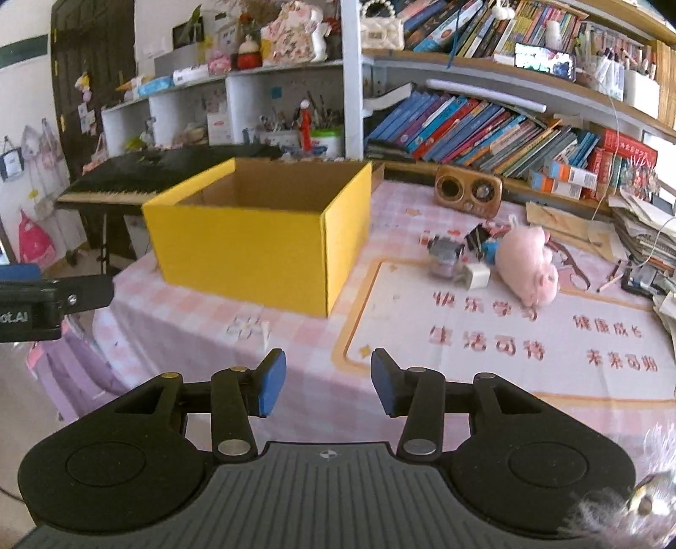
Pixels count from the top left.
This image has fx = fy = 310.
- Pick the farther one: the pink plush pig near (528, 266) or the wooden speaker near (467, 192).
1) the pink plush pig 2) the wooden speaker
- 2) the wooden speaker
- Pick the farther one: the spot at (138, 62) or the bookshelf near (486, 126).
1) the bookshelf near (486, 126) 2) the spot at (138, 62)
- 2) the spot at (138, 62)
- Pick the farther one: the white plug near (475, 276) or the printed mat near (507, 333).
1) the white plug 2) the printed mat
- 1) the white plug
